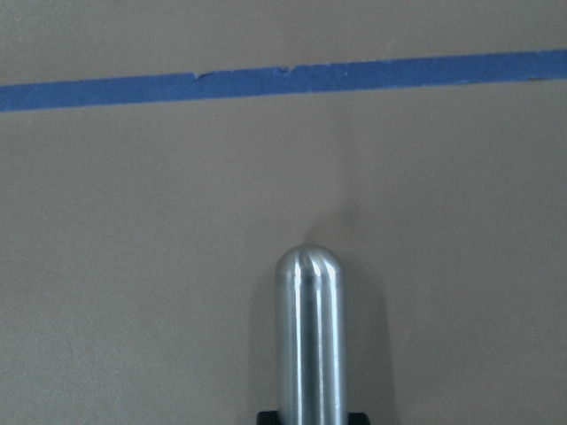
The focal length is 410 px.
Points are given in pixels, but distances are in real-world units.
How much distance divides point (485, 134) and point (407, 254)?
5.1 centimetres

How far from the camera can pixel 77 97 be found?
6.19 inches

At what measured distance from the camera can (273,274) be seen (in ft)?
0.527

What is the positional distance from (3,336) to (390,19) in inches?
7.84

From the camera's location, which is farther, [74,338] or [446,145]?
[74,338]

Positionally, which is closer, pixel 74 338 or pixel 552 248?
pixel 552 248

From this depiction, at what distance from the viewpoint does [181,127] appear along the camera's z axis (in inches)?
6.13

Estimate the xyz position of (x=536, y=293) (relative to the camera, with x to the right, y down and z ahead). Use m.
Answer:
(0.094, 0.029, 0.154)

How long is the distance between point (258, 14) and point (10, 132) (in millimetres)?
107

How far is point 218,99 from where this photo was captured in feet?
0.502

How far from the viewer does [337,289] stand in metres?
0.147

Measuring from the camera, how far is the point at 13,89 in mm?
159

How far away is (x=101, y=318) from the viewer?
169mm

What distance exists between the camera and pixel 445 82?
0.477ft

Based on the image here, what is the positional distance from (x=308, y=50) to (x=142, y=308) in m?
0.119

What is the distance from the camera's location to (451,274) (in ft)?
0.505

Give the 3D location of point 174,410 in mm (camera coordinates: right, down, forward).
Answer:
(-46, 82, 173)

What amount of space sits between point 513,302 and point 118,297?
15.4 cm

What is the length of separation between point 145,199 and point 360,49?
0.098 metres

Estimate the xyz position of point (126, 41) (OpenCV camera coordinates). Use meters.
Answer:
(-0.058, -0.064, 0.153)

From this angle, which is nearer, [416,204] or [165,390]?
[416,204]
